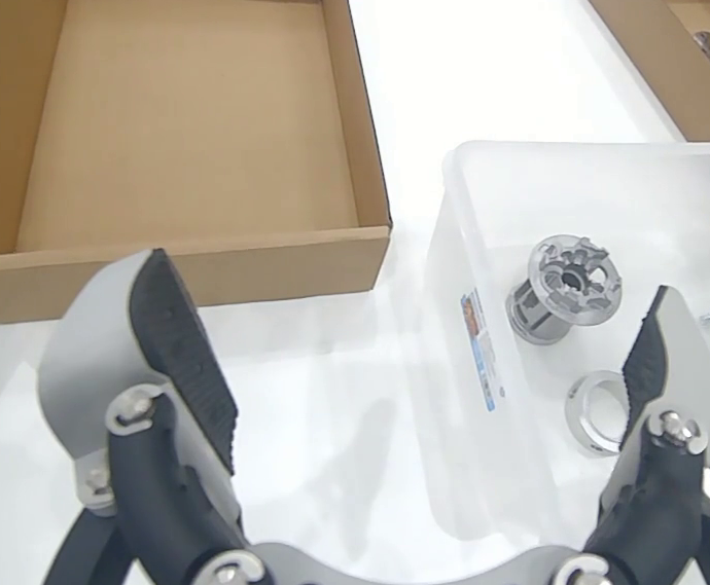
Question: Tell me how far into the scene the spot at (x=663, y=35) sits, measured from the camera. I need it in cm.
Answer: About 41.2 cm.

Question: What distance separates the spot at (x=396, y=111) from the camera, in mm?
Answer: About 391 mm.

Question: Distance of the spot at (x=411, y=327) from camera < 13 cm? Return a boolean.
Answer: False

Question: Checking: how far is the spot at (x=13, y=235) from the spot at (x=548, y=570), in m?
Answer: About 0.340 m.

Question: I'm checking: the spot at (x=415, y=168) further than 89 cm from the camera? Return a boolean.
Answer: False

